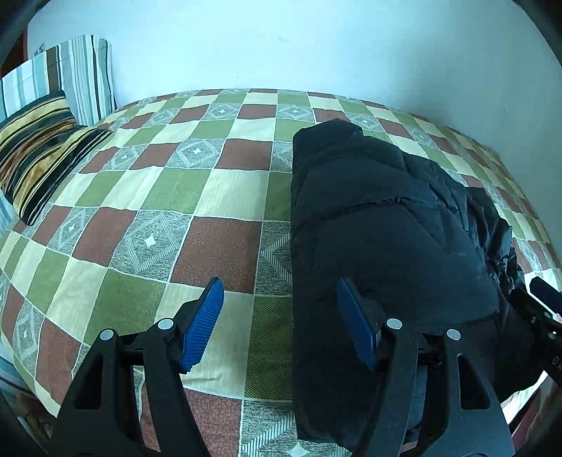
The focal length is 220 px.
Input: In this picture, how far from the camera is the checked bedspread at column 176, row 197 in m? Format: JSON
Output: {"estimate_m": 0.314}
Input: quick check: pixel column 217, row 152 or pixel column 418, row 73 closer to cam? Format: JSON
Output: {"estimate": "pixel column 217, row 152"}
Input: What is the Euclidean distance between the checked bedspread at column 176, row 197 and the pale wall at column 281, row 46 in m? Format: JSON
Output: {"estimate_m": 0.672}
Input: In terms of distance to the camera, which is greater: pixel column 193, row 338 or pixel column 281, row 46? Format: JSON
Output: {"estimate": "pixel column 281, row 46"}
Input: How much distance separates the camera from the pale wall at column 281, row 46 in m? Format: JSON
Output: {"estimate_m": 0.571}
Input: How far off is pixel column 130, row 196 from whoever took this picture in m? Format: JSON
Output: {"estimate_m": 0.308}
Input: In this picture, how far from the camera is pixel column 359, row 111 in m? Format: JSON
Output: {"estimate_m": 0.580}
